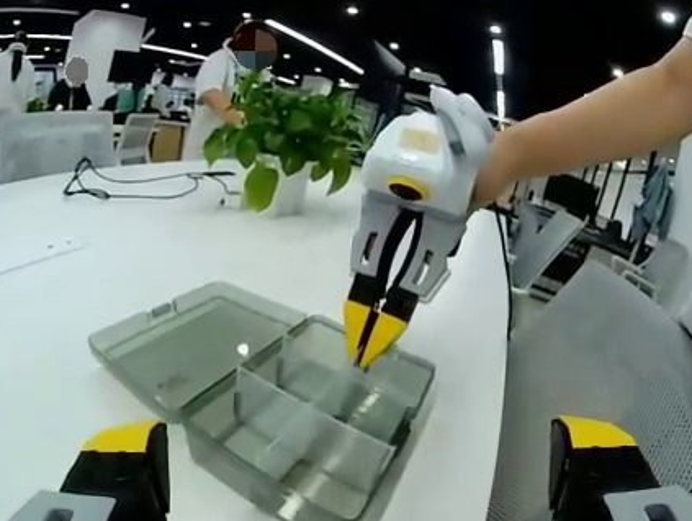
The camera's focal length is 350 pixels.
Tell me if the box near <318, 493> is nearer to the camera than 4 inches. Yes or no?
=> no
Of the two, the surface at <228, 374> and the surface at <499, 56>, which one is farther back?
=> the surface at <499, 56>
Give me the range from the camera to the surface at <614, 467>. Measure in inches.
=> 2.3 inches
